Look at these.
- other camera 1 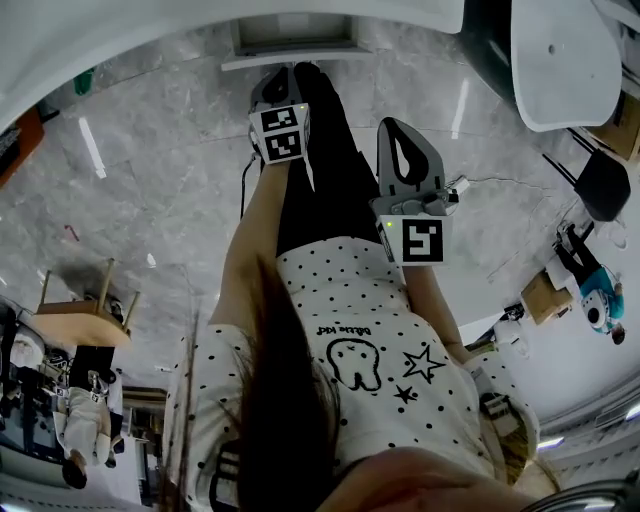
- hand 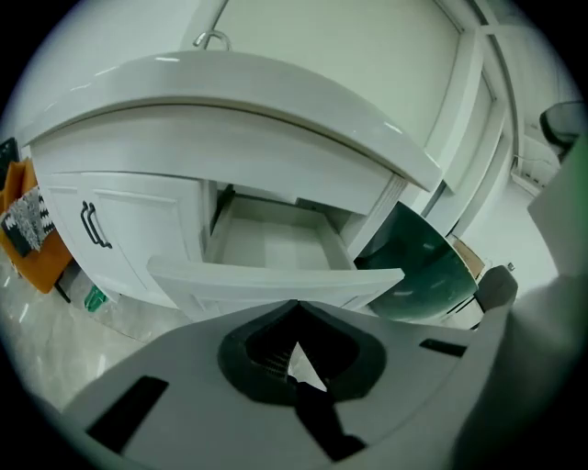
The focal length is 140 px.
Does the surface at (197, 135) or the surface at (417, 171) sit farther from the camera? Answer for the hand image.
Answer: The surface at (417, 171)
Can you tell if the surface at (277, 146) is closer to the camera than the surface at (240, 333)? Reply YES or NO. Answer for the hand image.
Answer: NO
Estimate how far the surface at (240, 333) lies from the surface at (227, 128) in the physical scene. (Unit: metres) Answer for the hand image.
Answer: 0.189 m
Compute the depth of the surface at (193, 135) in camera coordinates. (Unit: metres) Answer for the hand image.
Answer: 0.120 m
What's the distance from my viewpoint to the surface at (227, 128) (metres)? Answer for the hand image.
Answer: 0.124 m
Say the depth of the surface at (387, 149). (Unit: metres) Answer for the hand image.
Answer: 0.146 m
